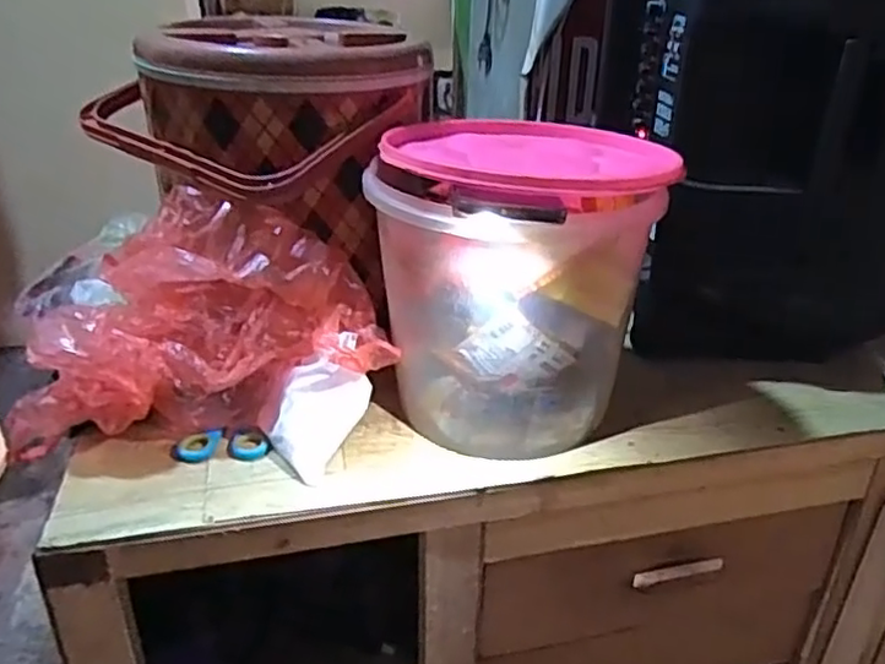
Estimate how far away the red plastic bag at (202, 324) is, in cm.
64.9
